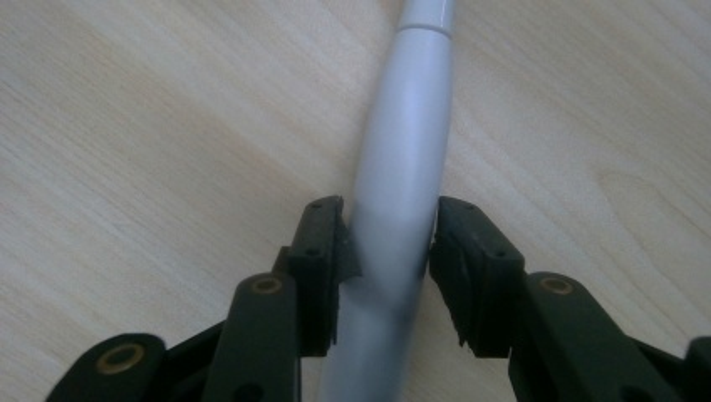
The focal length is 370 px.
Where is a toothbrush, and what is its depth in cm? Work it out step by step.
Location: (398, 180)
Edges: (356, 195), (434, 209)
Span in the image = √((434 − 356)² + (209 − 195)²) = 79 px
Physical span ≈ 1.9 cm
Depth = focal length × physical span ÷ span in the image = 370 × 1.9 ÷ 79 = 8.9 cm
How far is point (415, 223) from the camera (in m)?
0.09
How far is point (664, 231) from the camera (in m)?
0.13
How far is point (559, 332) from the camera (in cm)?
5.5
